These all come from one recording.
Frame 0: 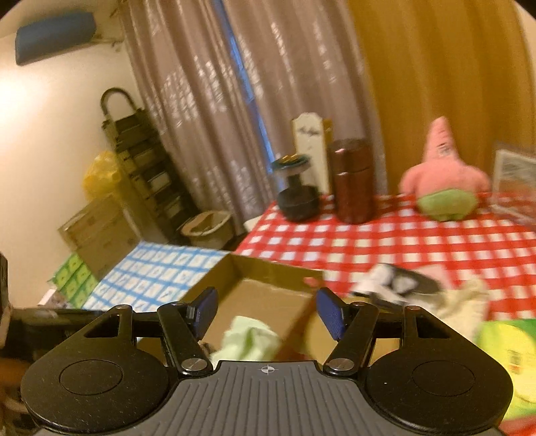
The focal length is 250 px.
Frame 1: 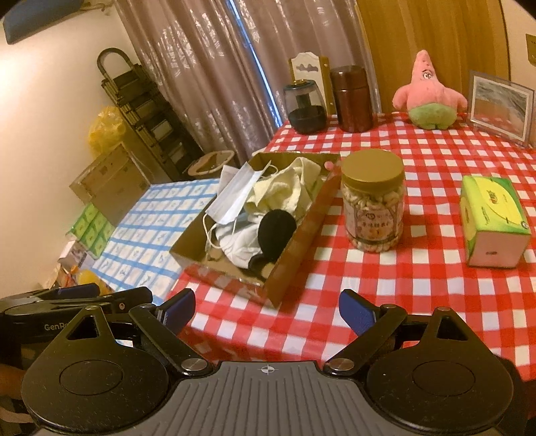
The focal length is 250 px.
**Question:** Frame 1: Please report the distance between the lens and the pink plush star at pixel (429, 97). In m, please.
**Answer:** 0.50 m

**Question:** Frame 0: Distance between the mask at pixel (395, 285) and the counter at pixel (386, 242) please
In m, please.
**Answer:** 0.23 m

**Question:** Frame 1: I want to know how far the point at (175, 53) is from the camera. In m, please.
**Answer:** 1.58 m

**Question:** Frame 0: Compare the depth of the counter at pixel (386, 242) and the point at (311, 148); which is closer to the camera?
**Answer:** The counter at pixel (386, 242)

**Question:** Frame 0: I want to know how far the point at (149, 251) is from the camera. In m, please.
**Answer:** 1.42 m

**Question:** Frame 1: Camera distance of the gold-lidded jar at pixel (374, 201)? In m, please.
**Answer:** 0.32 m

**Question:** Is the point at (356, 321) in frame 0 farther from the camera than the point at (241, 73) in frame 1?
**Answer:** No

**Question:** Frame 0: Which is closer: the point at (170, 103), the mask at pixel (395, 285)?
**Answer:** The mask at pixel (395, 285)

